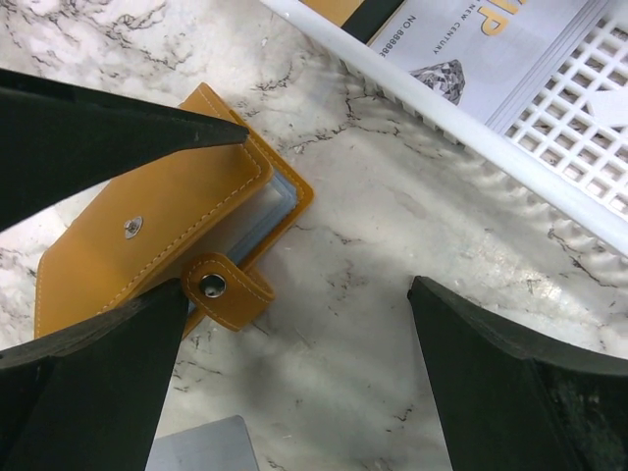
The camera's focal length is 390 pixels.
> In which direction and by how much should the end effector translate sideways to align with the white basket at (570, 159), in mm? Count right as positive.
101
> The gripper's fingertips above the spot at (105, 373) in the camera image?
yes
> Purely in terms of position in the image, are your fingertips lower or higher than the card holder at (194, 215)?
lower
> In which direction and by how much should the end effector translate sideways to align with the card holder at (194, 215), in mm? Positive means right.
-33
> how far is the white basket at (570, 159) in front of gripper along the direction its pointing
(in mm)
32
